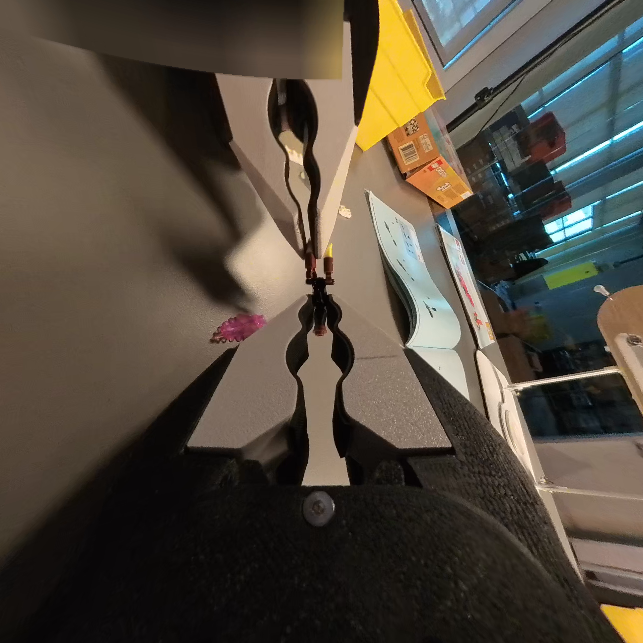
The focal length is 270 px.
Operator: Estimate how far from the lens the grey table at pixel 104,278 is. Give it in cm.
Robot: 10.4
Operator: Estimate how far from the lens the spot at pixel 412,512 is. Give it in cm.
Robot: 4.9
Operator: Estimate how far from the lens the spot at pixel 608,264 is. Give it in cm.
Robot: 428.7
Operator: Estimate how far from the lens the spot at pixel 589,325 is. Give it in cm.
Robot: 382.0
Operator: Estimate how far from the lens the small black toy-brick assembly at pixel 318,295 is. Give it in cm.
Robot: 14.1
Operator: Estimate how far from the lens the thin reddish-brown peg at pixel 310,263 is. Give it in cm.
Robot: 14.4
